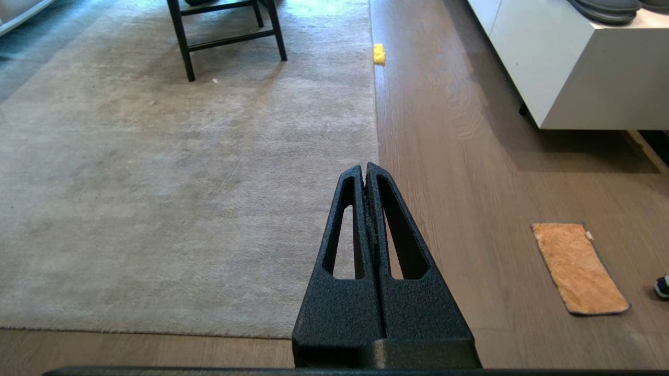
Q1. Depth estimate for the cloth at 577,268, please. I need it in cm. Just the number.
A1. 81.9

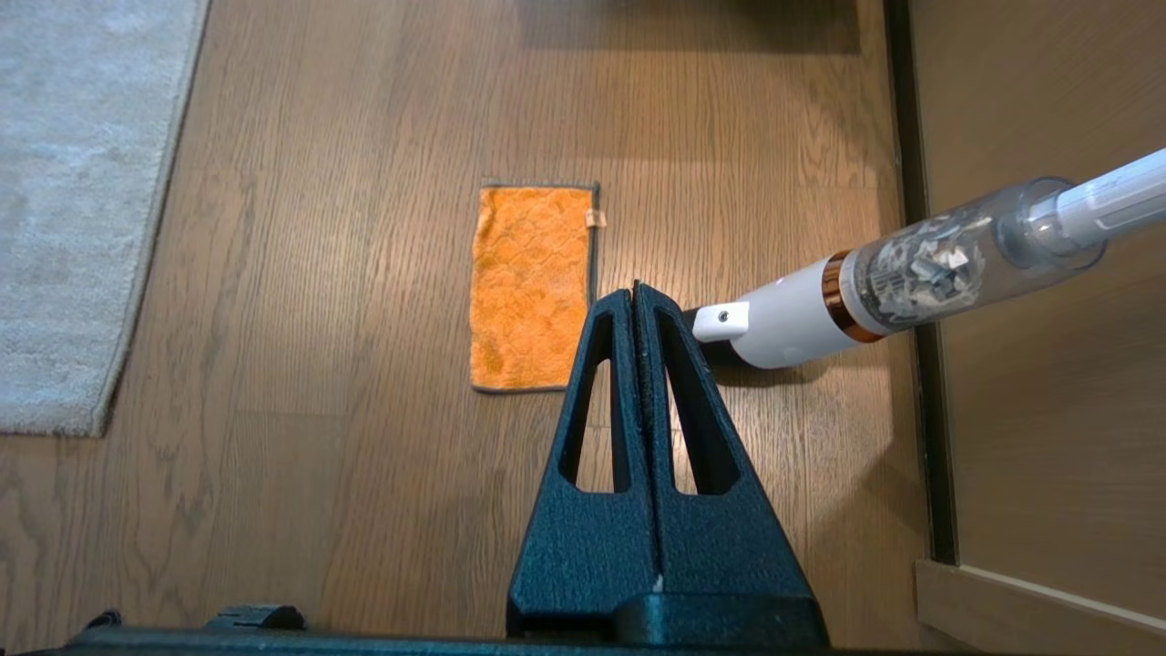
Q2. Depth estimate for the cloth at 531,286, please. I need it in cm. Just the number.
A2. 67.2

